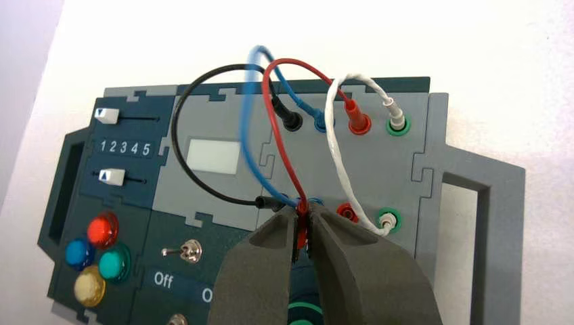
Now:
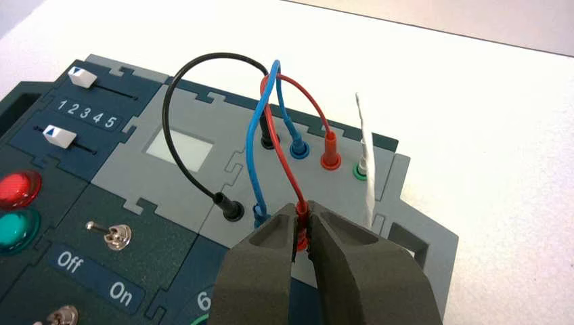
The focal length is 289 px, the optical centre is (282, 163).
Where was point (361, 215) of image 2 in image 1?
[406, 174]
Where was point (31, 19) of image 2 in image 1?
[50, 65]
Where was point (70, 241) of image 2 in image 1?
[157, 263]
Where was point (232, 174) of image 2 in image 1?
[267, 166]
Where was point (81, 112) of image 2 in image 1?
[120, 148]
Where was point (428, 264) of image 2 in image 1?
[494, 207]
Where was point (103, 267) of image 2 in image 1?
[190, 278]
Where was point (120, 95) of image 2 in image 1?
[144, 120]
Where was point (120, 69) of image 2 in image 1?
[134, 94]
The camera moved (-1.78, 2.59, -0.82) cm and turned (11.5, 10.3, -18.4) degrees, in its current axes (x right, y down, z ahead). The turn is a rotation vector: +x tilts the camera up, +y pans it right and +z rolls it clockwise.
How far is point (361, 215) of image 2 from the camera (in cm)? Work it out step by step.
Match in image 1: (406, 174)
Lens distortion: small
Corrected for the turn = (406, 174) rotated by (-11.5, -10.3, 18.4) degrees = (334, 261)
Disparity in y = 261 − 215 = 46 px
Pixels from centre = 261 − 163 = 98 px
Depth = (focal length × move down − pixels from centre × move ahead) / disparity = (289 × 2.59 − 98 × (-0.82)) / 46 = (748.51 − (-80.36)) / 46 = 828.87 / 46 = 18.0 cm
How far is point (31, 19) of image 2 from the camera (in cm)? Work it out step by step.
Match in image 1: (50, 65)
Lens distortion: small
Corrected for the turn = (50, 65) rotated by (-11.5, -10.3, 18.4) degrees = (15, 34)
Disparity in x = 15 − 31 = -16 px
Pixels from centre = 15 − 282 = -267 px
Depth = (focal length × move right − pixels from centre × move ahead) / disparity = (289 × (-1.78) − (-267) × (-0.82)) / (-16) = (-514.42 − 218.94) / (-16) = -733.36 / (-16) = 45.8 cm
